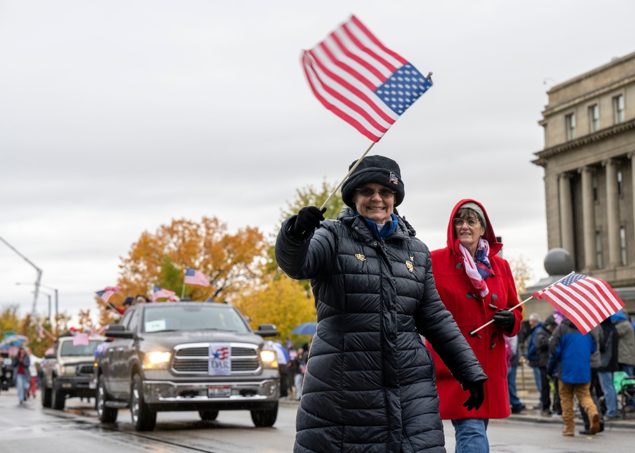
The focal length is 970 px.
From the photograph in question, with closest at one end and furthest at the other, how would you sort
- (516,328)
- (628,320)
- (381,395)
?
(381,395)
(516,328)
(628,320)

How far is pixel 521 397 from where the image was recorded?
74.4ft

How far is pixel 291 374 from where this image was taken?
31.4 metres

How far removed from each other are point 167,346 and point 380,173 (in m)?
9.42

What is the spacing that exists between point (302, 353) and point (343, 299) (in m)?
22.9

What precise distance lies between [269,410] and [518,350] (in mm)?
5655

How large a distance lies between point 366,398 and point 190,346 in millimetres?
9504

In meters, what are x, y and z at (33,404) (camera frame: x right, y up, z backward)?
(-8.50, -5.34, -28.90)

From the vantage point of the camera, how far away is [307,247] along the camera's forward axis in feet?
15.1

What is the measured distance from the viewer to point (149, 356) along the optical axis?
13.9 meters

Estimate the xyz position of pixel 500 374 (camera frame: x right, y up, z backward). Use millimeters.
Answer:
(1220, -988, -6437)

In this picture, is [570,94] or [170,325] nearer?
[170,325]

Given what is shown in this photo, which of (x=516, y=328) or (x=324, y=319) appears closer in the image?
(x=324, y=319)

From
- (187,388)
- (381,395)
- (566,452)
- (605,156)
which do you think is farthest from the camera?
(605,156)

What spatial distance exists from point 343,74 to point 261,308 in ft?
176

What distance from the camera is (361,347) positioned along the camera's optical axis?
478 cm

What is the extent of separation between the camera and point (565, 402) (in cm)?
1302

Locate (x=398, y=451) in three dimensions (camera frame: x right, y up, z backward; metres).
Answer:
(0.39, -1.09, -4.69)

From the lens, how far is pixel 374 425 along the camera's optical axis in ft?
15.4

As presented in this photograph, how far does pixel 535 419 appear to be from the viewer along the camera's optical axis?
15827 millimetres

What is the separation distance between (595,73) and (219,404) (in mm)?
59649

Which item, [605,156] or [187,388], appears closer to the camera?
[187,388]

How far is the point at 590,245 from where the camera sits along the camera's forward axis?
70.6 meters
